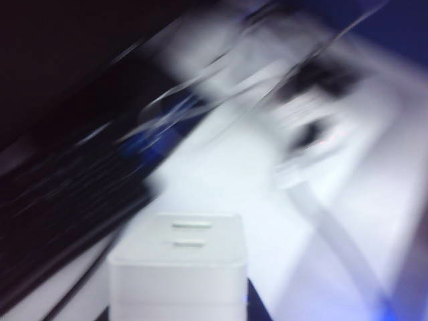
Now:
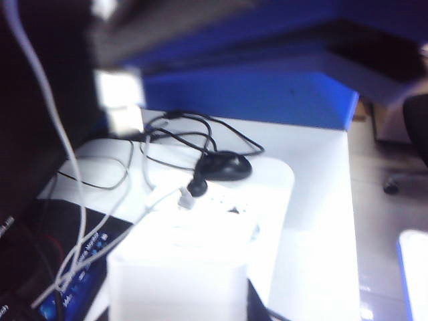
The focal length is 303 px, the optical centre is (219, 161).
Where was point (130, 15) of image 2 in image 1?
moved
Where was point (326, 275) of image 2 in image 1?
[378, 216]
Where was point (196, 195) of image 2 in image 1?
[283, 98]
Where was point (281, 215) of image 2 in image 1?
[359, 147]
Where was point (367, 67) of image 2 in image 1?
moved
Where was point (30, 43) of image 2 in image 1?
out of view
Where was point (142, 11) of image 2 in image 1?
moved
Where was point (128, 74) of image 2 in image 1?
moved
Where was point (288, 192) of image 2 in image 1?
[373, 129]
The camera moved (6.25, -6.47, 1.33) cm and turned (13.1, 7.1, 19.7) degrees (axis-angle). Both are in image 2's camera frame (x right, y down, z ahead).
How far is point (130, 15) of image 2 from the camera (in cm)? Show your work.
Same point in image 1: it moved, so can't triangulate
Depth ≈ 7.6 cm
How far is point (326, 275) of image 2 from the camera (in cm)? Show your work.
Same point in image 1: (378, 216)
Lens distortion: small
Without the rotation = (378, 216) rotated by (-13.1, -7.1, -19.7) degrees = (360, 233)
Parallax in y = 233 - 275 = -42 px
Pixels from centre = 233 - 161 = 72 px
Depth = (focal length · move down - pixels from centre · move ahead) / parallax = (303 · (-6.47) - 72 · 1.33) / (-42) = (-1960.41 - 95.76) / (-42) = -2056.17 / (-42) = 49.0 cm
